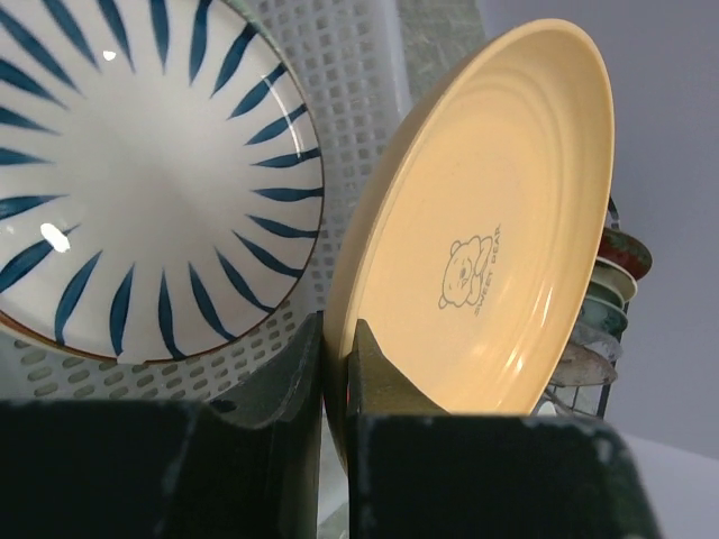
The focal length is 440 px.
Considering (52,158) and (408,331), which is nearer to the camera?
(408,331)

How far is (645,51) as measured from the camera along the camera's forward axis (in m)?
0.454

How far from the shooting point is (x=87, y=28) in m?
0.206

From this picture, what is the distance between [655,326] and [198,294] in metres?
0.734

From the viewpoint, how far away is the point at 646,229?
0.594 m

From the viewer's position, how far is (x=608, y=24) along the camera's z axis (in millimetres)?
456

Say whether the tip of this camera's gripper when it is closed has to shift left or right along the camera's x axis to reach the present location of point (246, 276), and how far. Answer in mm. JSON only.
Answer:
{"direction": "left", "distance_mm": 62}

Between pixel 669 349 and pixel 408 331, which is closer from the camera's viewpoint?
pixel 408 331

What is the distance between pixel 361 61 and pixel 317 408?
0.245 meters

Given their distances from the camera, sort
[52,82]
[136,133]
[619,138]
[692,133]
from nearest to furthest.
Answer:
[52,82], [136,133], [692,133], [619,138]

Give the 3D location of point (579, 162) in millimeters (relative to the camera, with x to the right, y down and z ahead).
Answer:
(110, -55, 216)

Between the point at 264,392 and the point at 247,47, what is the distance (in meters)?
0.242

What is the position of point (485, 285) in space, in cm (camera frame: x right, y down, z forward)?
(6.2, 0.6, 21.3)

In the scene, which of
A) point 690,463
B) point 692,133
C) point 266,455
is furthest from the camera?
point 690,463

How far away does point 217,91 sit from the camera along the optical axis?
0.831 ft

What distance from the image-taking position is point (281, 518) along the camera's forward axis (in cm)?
6.3

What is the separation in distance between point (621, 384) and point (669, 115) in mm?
570

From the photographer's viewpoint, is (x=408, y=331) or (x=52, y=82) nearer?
(x=408, y=331)

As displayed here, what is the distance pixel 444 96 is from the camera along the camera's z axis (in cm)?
11.4

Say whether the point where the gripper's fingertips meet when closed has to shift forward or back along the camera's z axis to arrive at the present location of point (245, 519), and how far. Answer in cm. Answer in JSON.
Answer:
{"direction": "back", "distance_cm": 10.2}

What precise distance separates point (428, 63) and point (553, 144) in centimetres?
29.7

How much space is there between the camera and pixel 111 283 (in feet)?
0.720

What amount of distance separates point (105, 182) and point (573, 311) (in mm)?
260

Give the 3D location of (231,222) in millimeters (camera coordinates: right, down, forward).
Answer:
(-76, -30, 265)

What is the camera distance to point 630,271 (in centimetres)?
54.0

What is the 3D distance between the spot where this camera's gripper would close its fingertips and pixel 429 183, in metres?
0.059

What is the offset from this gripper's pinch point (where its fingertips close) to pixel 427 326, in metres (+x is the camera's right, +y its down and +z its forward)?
(0.035, 0.005, 0.034)
